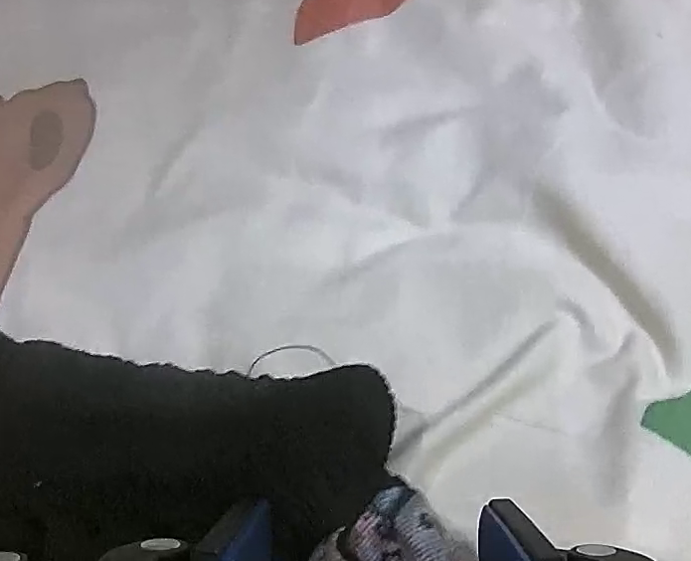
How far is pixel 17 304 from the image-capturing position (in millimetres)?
289

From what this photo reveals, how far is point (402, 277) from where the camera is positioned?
0.240 meters

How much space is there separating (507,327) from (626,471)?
0.057m

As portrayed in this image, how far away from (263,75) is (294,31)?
0.026 metres

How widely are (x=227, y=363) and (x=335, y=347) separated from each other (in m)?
0.038

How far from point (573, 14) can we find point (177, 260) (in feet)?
0.588

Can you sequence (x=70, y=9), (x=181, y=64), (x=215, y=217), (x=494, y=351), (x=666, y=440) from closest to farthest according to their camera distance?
(x=666, y=440)
(x=494, y=351)
(x=215, y=217)
(x=181, y=64)
(x=70, y=9)

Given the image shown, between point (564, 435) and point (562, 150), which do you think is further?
point (562, 150)

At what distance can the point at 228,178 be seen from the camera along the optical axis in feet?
0.932

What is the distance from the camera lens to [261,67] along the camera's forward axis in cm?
30.9

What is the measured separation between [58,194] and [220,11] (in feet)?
0.378

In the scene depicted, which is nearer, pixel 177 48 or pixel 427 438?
pixel 427 438

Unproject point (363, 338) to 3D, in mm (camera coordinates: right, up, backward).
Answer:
(6, -18, -234)

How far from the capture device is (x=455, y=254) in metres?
0.237

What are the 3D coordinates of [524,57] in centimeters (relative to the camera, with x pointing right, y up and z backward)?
(6.6, 8.5, -26.6)

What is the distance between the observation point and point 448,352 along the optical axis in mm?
223

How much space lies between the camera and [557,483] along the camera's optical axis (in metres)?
0.194

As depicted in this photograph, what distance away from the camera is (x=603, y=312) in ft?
0.699

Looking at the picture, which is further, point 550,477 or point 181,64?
point 181,64

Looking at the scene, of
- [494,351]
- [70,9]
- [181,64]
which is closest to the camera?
[494,351]

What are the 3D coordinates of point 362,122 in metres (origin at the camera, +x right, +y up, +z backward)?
(0.006, 0.059, -0.276)

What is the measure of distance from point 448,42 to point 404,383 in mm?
140

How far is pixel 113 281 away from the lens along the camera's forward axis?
0.911ft
